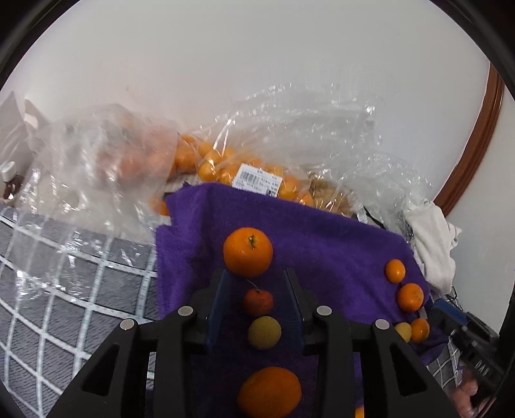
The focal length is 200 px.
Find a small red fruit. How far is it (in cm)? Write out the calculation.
Pixel: (258, 302)
Opposite edges: (242, 303), (273, 303)
Size in pixels = 273 − 242 = 31 px
True size ≈ 2.3 cm
Distance from the camera = focal length × true size / size in pixels = 200 × 2.3 / 31 = 14.8 cm
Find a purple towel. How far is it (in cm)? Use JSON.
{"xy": [321, 245], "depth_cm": 23.4}
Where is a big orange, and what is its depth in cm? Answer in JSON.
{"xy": [248, 251], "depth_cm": 15.1}
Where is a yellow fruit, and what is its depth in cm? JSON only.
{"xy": [263, 331], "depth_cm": 12.1}
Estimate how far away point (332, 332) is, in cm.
6.3
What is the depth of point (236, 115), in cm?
24.3
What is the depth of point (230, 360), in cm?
11.5
